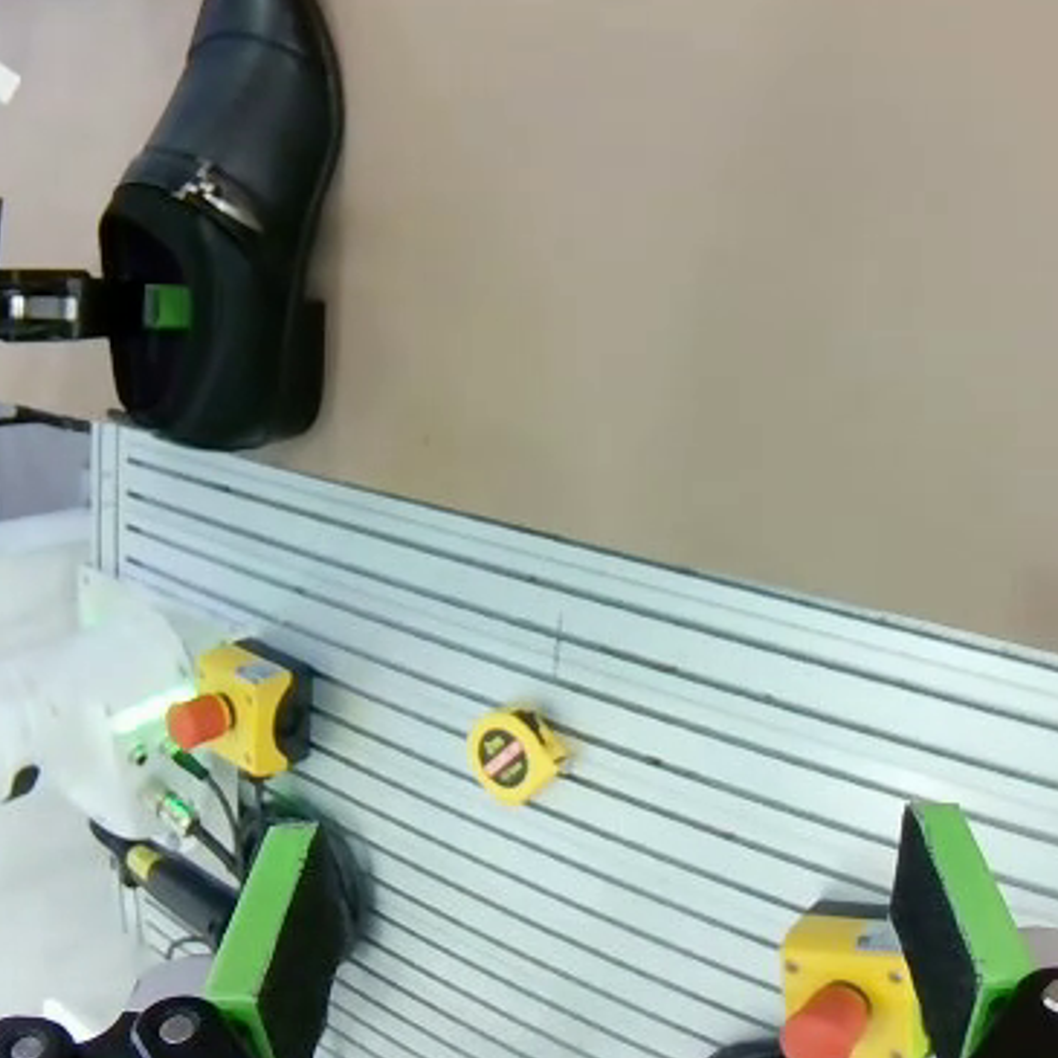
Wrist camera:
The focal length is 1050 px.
compared to the yellow tape measure, the big shoe is more to the left in this shot.
In image terms, the vertical direction the yellow tape measure must move to reach the big shoe is up.
